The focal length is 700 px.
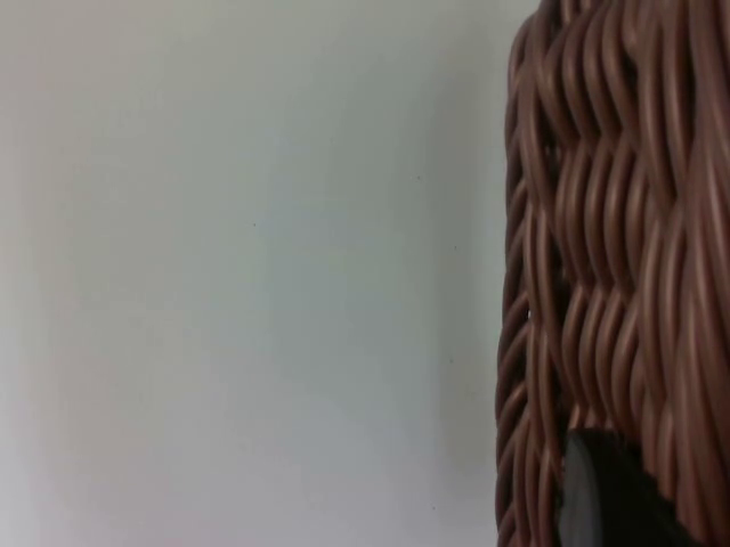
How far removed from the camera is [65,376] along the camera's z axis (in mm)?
280

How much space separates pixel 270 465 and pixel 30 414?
0.103m

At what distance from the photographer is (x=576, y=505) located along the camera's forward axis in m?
0.105

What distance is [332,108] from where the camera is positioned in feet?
1.113

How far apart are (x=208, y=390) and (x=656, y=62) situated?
247 millimetres

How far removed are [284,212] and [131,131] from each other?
74 millimetres

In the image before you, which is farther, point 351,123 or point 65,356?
point 351,123

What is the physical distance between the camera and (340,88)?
34.2cm

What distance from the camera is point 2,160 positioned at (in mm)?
272

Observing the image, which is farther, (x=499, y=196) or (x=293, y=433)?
(x=499, y=196)

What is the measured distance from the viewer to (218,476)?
0.307m

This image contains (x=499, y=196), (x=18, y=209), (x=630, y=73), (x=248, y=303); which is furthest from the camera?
(x=499, y=196)

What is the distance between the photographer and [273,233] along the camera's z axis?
0.323 meters

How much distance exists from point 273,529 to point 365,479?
0.050 metres

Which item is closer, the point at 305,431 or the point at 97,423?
the point at 97,423

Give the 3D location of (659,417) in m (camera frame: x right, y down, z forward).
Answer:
(0.041, 0.019, 0.100)

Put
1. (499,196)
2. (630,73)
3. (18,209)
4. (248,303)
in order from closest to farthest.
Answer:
(630,73) < (18,209) < (248,303) < (499,196)

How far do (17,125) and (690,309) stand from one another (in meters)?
0.265

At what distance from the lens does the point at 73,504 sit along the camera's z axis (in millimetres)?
280

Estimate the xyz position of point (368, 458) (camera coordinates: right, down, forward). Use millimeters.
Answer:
(0, 84, 341)

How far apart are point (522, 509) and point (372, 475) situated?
211 mm

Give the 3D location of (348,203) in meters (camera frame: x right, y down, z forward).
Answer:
(-0.010, -0.041, 0.341)

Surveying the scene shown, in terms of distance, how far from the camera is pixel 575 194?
113 mm
